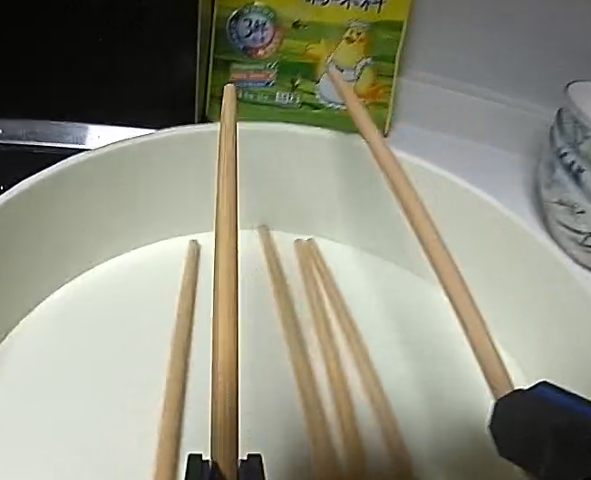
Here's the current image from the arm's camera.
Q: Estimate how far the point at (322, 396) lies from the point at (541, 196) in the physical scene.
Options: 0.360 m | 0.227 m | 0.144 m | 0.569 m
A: 0.227 m
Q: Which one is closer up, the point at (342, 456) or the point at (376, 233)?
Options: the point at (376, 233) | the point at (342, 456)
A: the point at (342, 456)
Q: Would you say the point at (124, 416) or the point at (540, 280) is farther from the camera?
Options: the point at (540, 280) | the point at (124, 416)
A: the point at (540, 280)
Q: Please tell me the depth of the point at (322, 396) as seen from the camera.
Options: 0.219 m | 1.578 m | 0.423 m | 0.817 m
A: 0.219 m
